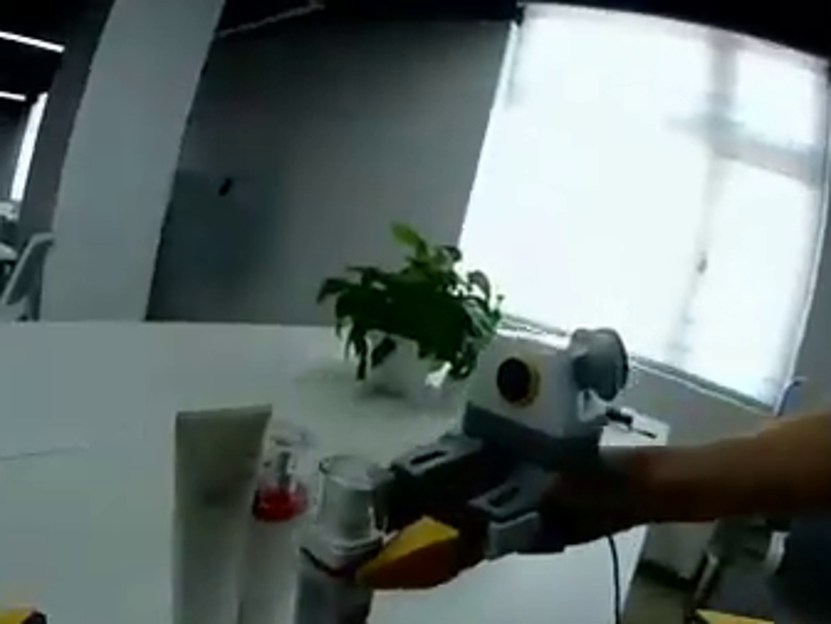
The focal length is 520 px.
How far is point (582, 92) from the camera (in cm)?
220.9
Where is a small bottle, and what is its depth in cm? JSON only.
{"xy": [345, 536], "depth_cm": 20.8}
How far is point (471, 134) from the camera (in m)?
2.54
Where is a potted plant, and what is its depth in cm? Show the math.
Location: (416, 318)
Opposite edges: (356, 360), (463, 272)
Size in pixels = √((463 - 356)² + (360 - 272)²) = 139 px
Actual size ≈ 30.6 cm
Distance from the camera = focal length · actual size / size in pixels = 520 · 30.6 / 139 = 114.5 cm
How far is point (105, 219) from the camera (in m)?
2.61
